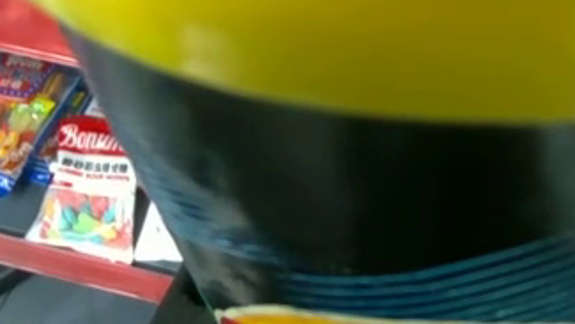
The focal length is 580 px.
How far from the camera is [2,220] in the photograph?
0.711m

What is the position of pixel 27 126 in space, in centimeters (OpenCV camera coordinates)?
(-31.7, -4.4, 74.9)

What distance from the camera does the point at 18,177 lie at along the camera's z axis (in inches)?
28.27

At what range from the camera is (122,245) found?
0.682 meters

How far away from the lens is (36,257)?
2.321ft

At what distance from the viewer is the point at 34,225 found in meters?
0.702

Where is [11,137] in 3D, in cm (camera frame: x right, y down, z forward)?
(-33.2, -3.0, 74.1)

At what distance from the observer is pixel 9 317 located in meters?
1.063

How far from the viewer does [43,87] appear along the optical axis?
776mm

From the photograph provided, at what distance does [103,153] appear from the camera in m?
0.709

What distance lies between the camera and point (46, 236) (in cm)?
69.5
